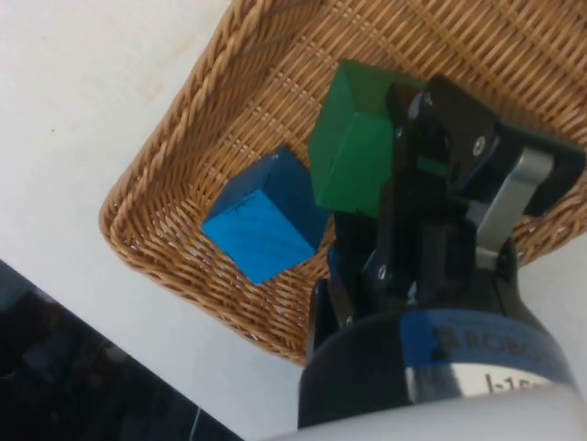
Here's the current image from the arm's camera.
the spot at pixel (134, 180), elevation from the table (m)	0.06
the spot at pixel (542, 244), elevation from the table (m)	0.06
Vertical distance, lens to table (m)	0.30
